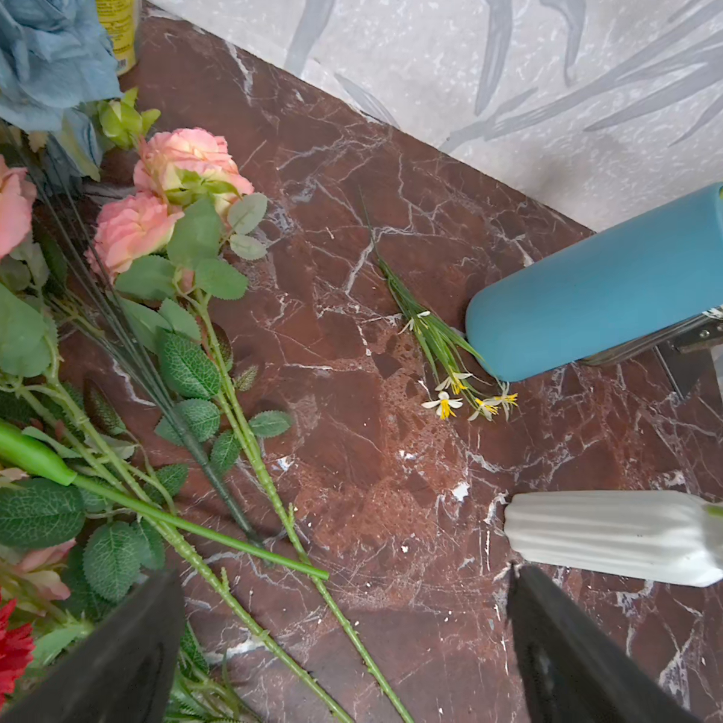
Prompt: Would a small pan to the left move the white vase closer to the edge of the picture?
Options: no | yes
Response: yes

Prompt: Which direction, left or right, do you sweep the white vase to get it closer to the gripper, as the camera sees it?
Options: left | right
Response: left

